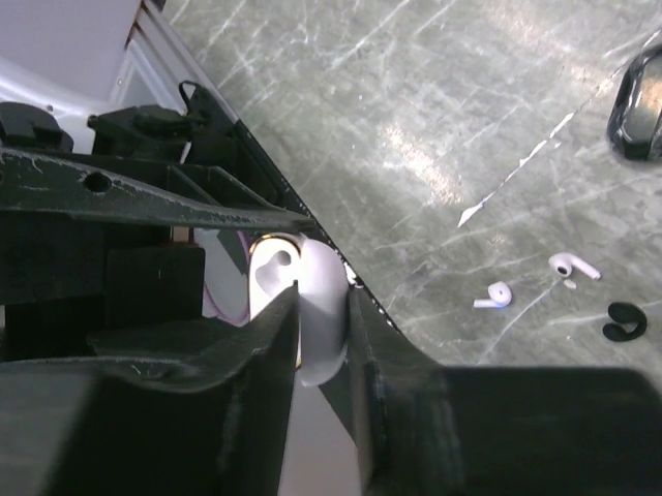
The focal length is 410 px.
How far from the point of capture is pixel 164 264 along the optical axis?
20.1 cm

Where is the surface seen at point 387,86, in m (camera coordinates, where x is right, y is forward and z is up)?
(0.043, 0.357, 0.140)

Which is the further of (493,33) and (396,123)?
(396,123)

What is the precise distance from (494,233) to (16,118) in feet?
1.101

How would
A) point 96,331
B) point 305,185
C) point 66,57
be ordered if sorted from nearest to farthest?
point 96,331 → point 305,185 → point 66,57

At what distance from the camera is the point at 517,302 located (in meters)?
0.303

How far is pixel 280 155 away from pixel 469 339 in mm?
266

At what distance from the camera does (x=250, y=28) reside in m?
0.455

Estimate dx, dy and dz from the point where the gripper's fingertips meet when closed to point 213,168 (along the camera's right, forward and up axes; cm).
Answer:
(-5.8, 5.5, 5.7)

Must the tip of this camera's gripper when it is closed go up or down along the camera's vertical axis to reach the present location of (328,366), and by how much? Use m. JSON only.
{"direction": "down", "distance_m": 0.024}

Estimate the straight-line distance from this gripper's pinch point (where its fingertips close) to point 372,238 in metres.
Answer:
0.232

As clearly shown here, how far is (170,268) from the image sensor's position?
204mm

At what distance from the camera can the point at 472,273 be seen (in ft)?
1.057

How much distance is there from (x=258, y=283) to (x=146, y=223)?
0.049 meters

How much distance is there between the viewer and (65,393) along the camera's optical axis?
0.033 metres

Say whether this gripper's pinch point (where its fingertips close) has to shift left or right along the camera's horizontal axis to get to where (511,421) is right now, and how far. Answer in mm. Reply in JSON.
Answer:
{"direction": "right", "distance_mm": 19}

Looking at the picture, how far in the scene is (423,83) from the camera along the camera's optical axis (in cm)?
33.6

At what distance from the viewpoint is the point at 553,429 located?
0.031 meters

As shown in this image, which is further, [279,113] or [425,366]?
[279,113]

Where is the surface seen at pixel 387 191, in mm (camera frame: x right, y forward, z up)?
(44, 364, 48)

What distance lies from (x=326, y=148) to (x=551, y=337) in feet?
0.844

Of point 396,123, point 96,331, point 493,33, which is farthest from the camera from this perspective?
point 396,123

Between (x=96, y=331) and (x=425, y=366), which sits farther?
(x=96, y=331)

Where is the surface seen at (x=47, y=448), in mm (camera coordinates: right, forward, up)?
(-22, 30, -15)

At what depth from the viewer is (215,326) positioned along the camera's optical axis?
0.199m

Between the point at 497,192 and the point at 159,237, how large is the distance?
236 millimetres

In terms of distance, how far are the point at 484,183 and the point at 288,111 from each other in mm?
224
